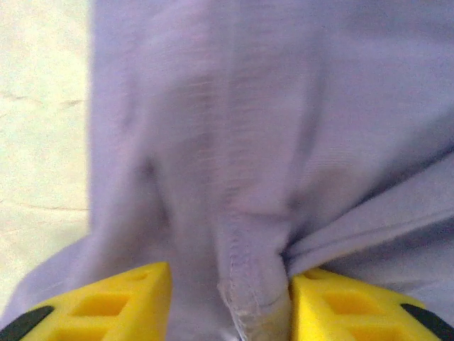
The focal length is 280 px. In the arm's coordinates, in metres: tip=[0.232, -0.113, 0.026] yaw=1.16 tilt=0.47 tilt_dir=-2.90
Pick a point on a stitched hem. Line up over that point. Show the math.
Stitched hem: at (255, 284)
Going straight down, the gripper lands at: (226, 275)
Error right in the image ≈ 0.013 m
Error up in the image ≈ 0.007 m (measured parallel to the ground, though from here the point appears below the landing spot)
Image right, in the arm's axes = (cos(yaw), sin(yaw)) = (cos(1.16), sin(1.16)) = (0.399, 0.917)
Image up, in the arm's axes = (-sin(yaw), cos(yaw)) = (-0.917, 0.399)
Move = error right × image right + error up × image up = 0.013 × (0.399, 0.917) + 0.007 × (-0.917, 0.399) = (-0.001, 0.015) m
New position = tip + move = (0.232, -0.113) + (-0.001, 0.015) = (0.231, -0.098) m
Length of the move = √((-0.001)² + 0.015²) = 0.015 m
Lined up before the move (within 0.02 m)? 0.015 < 0.02, so yes
